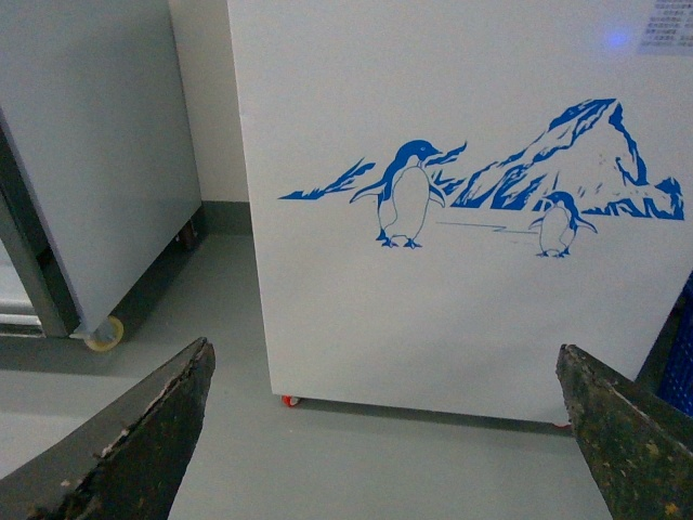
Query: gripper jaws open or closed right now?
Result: The jaws are wide open with nothing between them.
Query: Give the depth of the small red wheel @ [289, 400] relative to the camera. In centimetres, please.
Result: roughly 69.1 cm
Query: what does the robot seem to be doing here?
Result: Facing a white appliance, exact task unclear
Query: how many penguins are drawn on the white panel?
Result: There are two penguins.
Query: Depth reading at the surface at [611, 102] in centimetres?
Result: roughly 38.4 cm
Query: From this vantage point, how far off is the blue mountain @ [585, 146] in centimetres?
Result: roughly 40.5 cm
